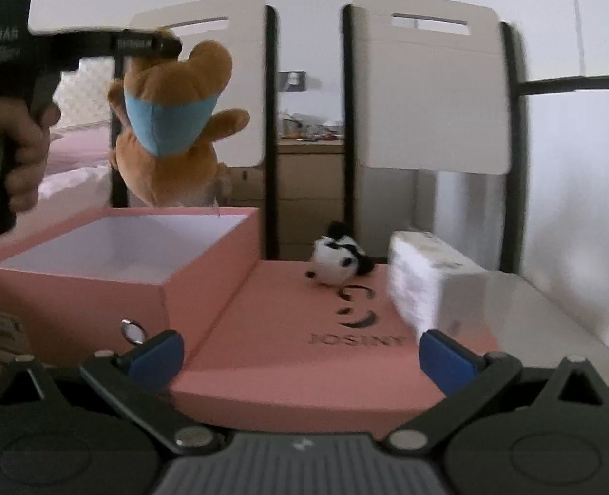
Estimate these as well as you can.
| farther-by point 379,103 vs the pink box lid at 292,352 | 250 mm |
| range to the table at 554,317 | 438 mm |
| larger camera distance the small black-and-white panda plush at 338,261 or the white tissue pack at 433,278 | The small black-and-white panda plush |
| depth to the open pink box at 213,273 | 391 mm |
